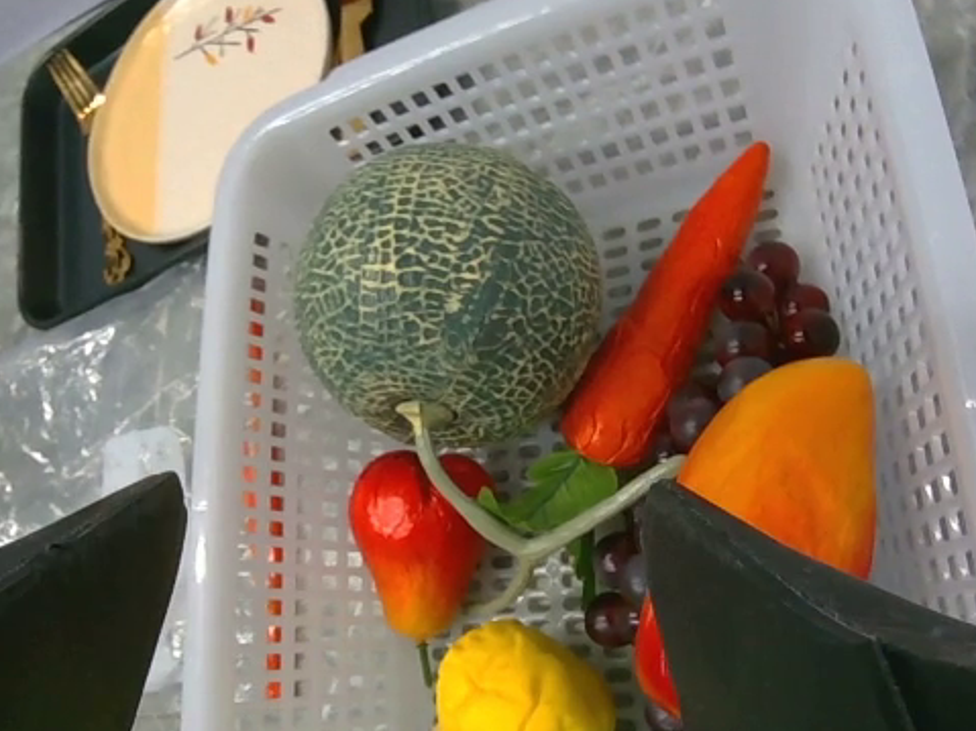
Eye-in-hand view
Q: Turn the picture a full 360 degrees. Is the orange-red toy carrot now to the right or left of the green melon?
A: right
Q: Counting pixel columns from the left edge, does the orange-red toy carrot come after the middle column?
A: yes
